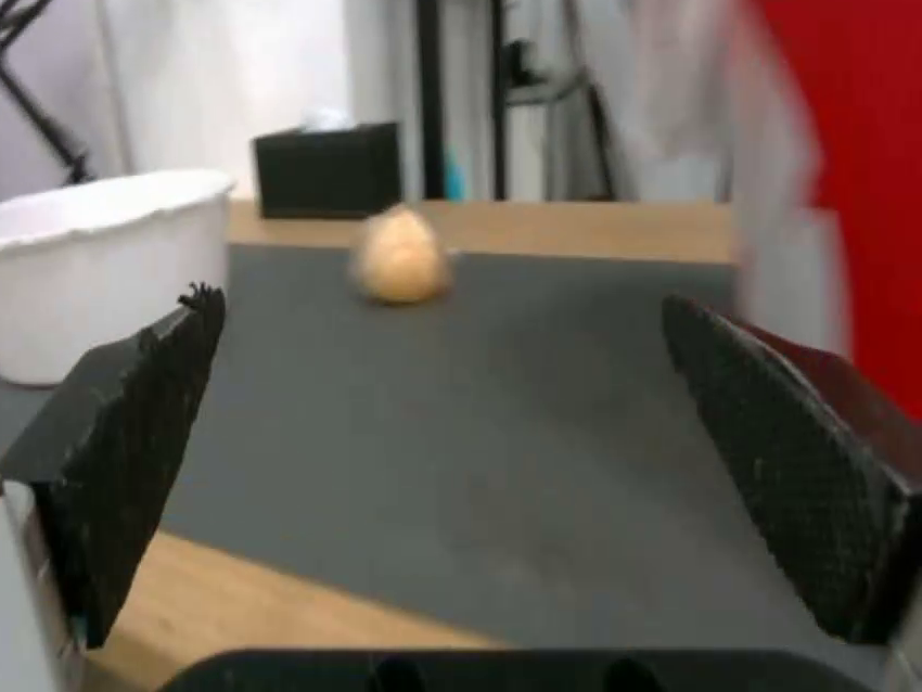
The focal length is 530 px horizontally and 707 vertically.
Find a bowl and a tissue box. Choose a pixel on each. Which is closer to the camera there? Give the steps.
Bowl: pixel (60, 271), depth ≈ 37.1 cm
Tissue box: pixel (342, 174), depth ≈ 77.5 cm
Comparison: 37.1 < 77.5
Closer: bowl
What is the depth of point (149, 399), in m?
0.091
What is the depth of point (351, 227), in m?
0.746
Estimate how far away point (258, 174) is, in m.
0.830
